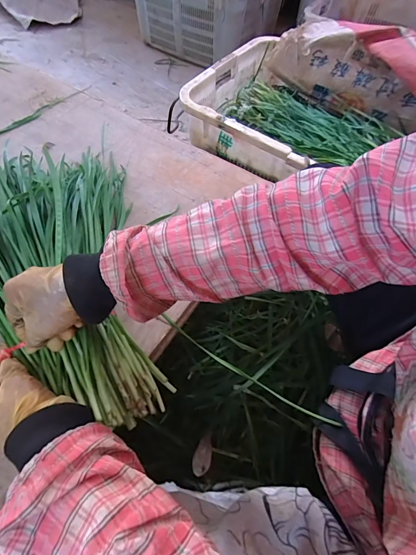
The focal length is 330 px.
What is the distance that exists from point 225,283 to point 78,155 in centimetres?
44.4

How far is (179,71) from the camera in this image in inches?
56.37

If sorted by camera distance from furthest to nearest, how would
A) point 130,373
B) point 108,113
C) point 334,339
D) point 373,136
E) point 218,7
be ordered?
point 218,7 > point 373,136 > point 108,113 > point 334,339 > point 130,373

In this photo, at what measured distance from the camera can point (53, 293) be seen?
0.29m

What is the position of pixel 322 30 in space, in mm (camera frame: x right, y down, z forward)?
(318, -693, 862)

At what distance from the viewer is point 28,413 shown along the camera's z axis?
0.933 ft

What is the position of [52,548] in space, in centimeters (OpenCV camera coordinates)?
(-10.6, 17.8, 24.3)

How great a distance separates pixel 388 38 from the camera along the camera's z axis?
2.612ft

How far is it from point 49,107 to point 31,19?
59.19 inches

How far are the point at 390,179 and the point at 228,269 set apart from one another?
0.14 metres

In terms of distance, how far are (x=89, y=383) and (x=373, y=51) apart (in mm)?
1010

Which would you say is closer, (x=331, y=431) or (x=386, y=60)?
(x=331, y=431)

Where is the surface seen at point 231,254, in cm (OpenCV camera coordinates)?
(1.8, -2.2, 28.4)

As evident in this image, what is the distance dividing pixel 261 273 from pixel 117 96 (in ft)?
4.50

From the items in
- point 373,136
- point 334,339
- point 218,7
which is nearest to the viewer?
point 334,339

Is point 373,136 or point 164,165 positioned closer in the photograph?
point 164,165

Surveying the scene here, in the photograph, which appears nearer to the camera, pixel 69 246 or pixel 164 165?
pixel 69 246

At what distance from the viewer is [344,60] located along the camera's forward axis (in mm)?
860

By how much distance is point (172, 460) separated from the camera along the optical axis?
0.65m

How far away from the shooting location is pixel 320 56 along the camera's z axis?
86.8 cm

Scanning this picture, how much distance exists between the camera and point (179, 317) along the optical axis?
46.5 cm

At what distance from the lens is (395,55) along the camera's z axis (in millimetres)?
775

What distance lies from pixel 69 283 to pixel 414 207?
0.27 meters
